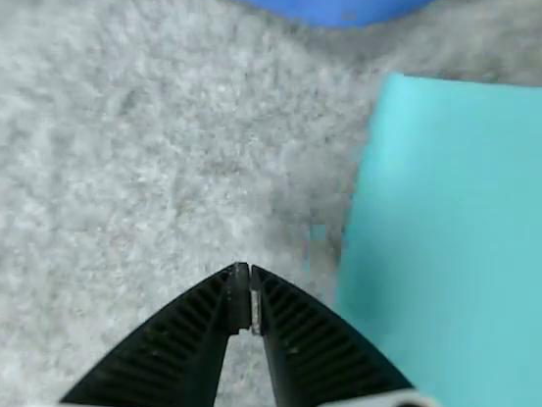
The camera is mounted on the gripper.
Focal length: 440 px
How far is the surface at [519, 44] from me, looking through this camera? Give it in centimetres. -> about 11.5 cm
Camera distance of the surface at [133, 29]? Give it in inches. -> about 4.4 in
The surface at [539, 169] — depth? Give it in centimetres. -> about 12.7 cm
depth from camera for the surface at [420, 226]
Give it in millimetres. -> about 133 mm
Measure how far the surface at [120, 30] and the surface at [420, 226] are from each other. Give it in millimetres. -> about 99 mm
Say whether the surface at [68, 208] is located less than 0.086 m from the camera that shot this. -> nope
